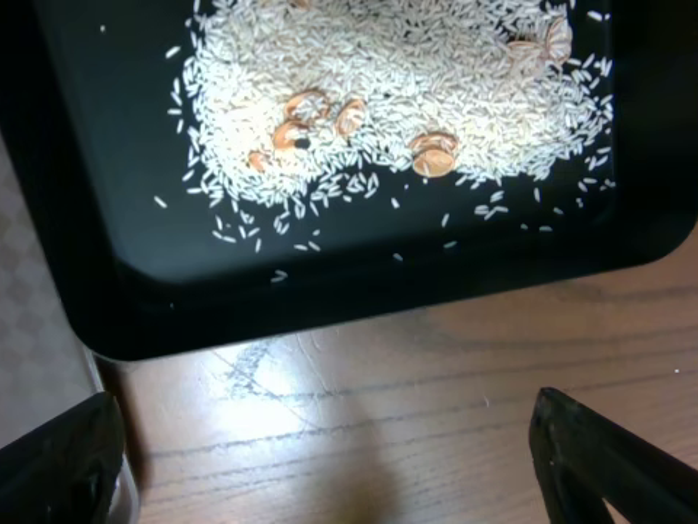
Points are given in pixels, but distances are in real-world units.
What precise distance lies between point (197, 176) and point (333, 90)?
0.246 feet

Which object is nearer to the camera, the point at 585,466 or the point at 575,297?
the point at 585,466

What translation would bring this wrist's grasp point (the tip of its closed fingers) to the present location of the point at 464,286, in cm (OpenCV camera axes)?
(5.8, -2.4, 12.2)

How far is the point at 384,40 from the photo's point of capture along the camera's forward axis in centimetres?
20.9

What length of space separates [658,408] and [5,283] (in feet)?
1.19

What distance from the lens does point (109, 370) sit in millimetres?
243

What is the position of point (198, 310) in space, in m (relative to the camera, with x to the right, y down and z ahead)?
(-0.076, 0.024, 0.232)

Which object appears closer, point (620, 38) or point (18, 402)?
point (620, 38)

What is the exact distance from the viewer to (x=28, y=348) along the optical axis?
0.767 feet

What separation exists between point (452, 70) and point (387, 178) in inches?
2.19

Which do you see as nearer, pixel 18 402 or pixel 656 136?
pixel 656 136

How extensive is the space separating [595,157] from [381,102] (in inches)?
4.25

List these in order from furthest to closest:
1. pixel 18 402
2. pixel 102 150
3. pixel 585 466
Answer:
pixel 18 402, pixel 102 150, pixel 585 466

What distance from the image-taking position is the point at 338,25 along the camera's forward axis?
8.09 inches

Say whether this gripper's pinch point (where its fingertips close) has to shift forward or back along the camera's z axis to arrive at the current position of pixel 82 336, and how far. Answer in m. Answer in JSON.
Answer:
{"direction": "forward", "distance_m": 0.100}

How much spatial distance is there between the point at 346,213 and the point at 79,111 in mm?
132

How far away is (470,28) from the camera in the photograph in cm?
21.1

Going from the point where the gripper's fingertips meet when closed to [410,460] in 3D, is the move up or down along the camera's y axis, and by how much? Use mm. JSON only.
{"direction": "down", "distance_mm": 81}

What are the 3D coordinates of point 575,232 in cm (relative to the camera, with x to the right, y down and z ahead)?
(11.3, -1.5, 24.3)

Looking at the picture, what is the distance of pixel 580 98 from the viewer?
0.23 meters

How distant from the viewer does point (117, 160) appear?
21.4cm

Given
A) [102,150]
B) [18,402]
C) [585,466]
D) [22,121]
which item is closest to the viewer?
[585,466]

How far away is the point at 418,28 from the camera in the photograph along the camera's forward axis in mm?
209

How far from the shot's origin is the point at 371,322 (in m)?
0.25

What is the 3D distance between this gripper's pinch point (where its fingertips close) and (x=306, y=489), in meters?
0.21

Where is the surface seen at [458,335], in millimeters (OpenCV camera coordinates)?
(58, 39, 257)

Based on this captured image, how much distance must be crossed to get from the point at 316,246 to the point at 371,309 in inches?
1.81
